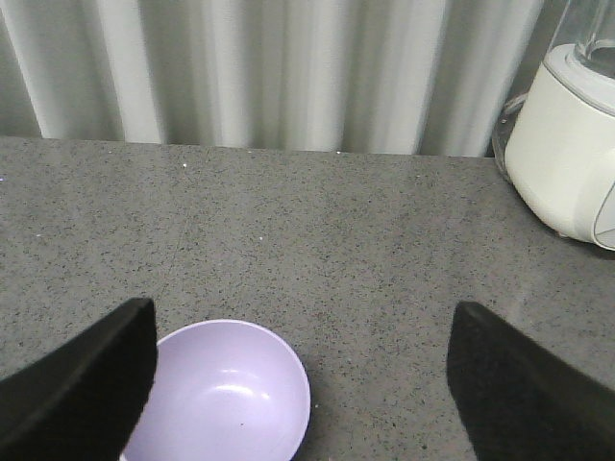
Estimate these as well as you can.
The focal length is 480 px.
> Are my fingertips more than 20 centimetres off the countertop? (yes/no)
yes
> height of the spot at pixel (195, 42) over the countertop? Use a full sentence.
Measured up from the countertop, the spot at pixel (195, 42) is at 13.8 centimetres.
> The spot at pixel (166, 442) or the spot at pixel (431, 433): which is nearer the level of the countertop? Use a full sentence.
The one that's lower is the spot at pixel (431, 433).
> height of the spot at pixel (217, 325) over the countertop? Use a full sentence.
Relative to the countertop, the height of the spot at pixel (217, 325) is 6.0 centimetres.
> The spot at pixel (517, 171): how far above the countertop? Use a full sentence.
Relative to the countertop, the height of the spot at pixel (517, 171) is 4.4 centimetres.
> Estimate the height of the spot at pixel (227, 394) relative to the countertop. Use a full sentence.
Relative to the countertop, the height of the spot at pixel (227, 394) is 1.6 centimetres.
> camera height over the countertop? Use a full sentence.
The lens's height over the countertop is 37.3 centimetres.
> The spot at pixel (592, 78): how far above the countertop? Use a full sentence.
The spot at pixel (592, 78) is 17.9 centimetres above the countertop.
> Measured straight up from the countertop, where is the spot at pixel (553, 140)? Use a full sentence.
The spot at pixel (553, 140) is 11.3 centimetres above the countertop.
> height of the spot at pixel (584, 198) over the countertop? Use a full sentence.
Relative to the countertop, the height of the spot at pixel (584, 198) is 8.1 centimetres.
